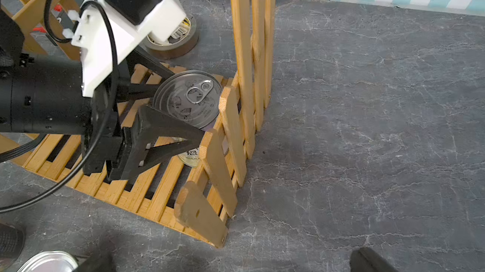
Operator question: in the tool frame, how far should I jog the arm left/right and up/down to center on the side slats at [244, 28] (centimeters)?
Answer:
right by 0.8 centimeters and up by 6.9 centimeters
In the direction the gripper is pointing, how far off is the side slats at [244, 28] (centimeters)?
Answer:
12.2 centimeters
